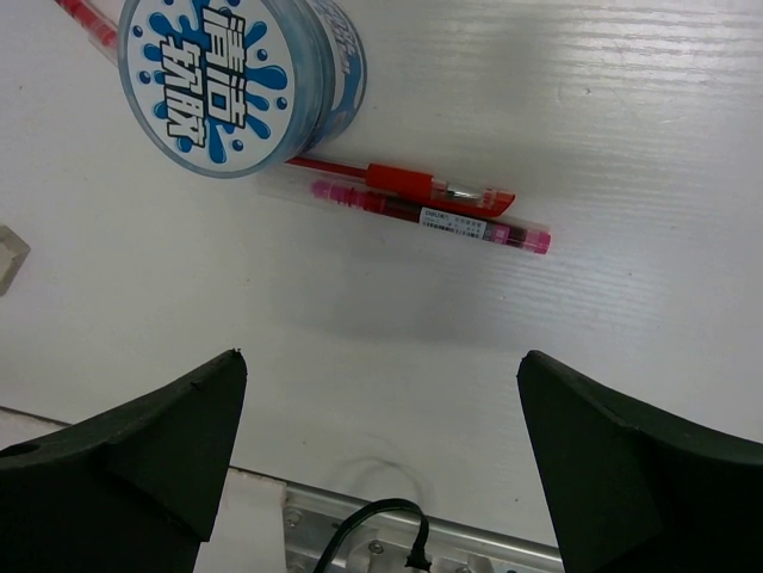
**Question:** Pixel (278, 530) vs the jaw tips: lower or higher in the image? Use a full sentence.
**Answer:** In the image, pixel (278, 530) appears lower than the jaw tips.

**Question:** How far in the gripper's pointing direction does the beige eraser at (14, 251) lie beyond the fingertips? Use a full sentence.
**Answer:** The fingertips would draw level with the beige eraser at (14, 251) after a forward move of 125 millimeters.

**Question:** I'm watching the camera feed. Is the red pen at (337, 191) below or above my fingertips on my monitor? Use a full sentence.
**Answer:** In the photo, the red pen at (337, 191) is above the fingertips.

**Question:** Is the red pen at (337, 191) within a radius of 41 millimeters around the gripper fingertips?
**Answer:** No

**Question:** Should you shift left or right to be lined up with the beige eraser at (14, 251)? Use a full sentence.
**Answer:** To grasp the beige eraser at (14, 251), the jaws have to slide left.

